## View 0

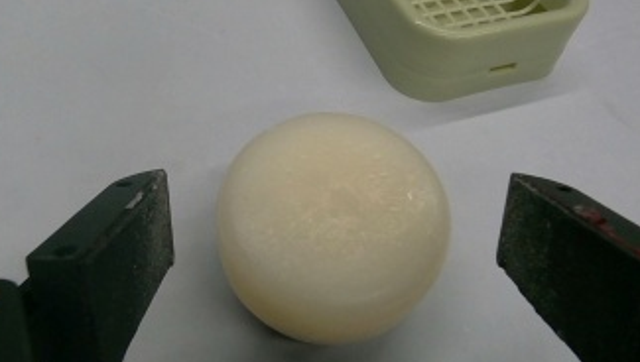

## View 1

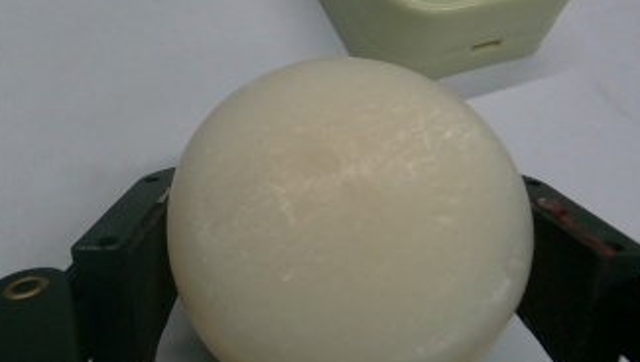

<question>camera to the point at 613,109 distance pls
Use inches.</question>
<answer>The point at 613,109 sits about 6.7 inches away.</answer>
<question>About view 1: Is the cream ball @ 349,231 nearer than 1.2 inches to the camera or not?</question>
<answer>Nope.</answer>
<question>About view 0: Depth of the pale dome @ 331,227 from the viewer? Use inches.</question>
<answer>4.3 inches from the camera.</answer>
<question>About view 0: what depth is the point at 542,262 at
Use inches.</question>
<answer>It's roughly 3.4 inches from the lens.</answer>
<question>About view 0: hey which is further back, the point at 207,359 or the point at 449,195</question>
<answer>The point at 449,195, it's more distant.</answer>
